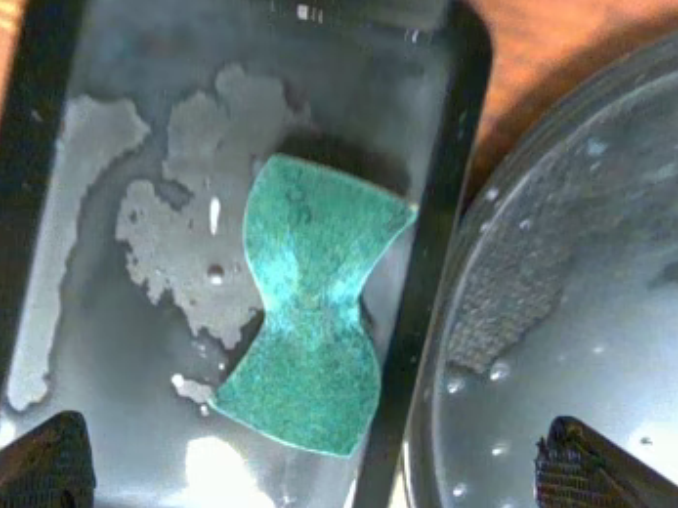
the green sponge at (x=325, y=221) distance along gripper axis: 16.2 centimeters
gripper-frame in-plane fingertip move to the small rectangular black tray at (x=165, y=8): left: 6.9 centimeters; up: 3.3 centimeters
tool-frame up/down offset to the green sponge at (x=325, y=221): down: 4.1 centimeters
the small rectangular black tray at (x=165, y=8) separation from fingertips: 24.4 centimeters
